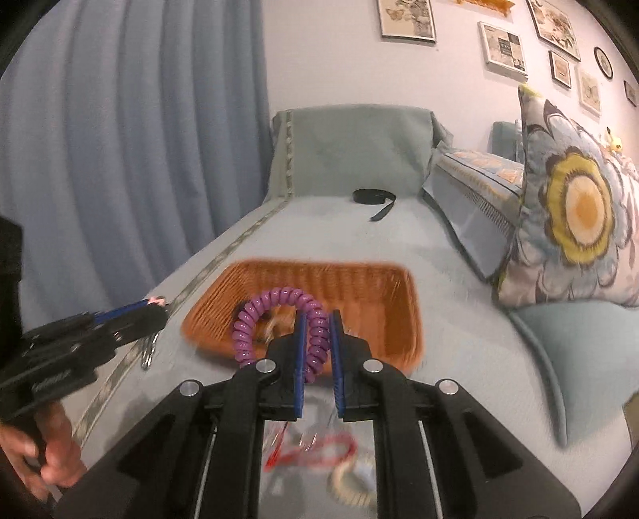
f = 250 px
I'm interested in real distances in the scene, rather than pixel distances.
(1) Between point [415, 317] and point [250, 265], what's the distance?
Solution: Around 27.6 cm.
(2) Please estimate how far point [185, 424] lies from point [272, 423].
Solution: approx 21.4 cm
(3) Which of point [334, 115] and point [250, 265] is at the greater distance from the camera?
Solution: Point [334, 115] is more distant.
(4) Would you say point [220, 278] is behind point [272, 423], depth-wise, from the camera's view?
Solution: Yes.
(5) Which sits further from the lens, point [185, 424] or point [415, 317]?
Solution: Probably point [415, 317].
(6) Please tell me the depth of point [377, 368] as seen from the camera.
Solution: It's about 7.9 cm away.
